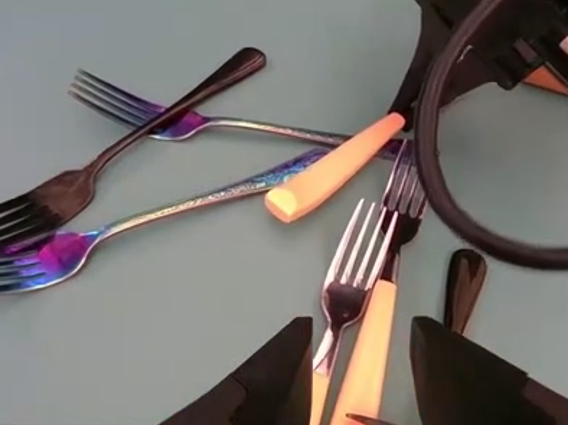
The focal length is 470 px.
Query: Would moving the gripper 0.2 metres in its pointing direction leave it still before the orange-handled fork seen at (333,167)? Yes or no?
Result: no
